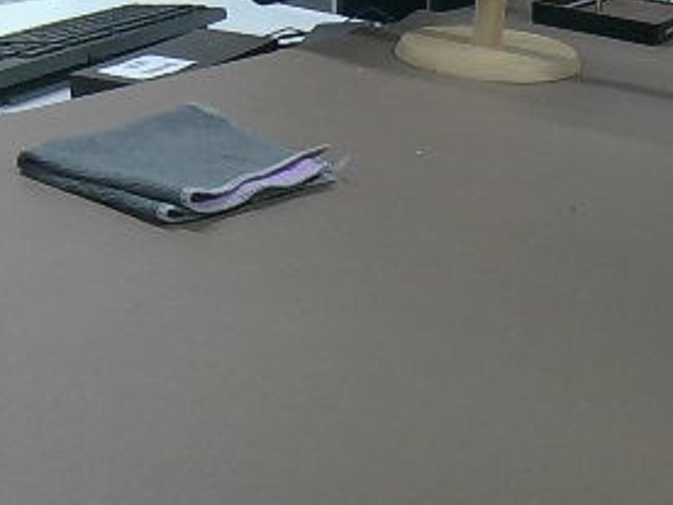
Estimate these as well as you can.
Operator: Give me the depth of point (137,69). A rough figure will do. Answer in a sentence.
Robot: Point (137,69) has a depth from the camera of 99 cm.
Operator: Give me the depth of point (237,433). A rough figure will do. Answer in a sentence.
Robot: Point (237,433) has a depth from the camera of 39 cm.
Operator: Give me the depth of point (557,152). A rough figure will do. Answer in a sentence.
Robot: Point (557,152) has a depth from the camera of 71 cm.
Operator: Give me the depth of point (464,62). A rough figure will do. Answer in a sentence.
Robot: Point (464,62) has a depth from the camera of 89 cm.
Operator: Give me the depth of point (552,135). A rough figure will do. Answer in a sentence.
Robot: Point (552,135) has a depth from the camera of 75 cm.
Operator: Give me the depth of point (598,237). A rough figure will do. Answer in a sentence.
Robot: Point (598,237) has a depth from the camera of 57 cm.
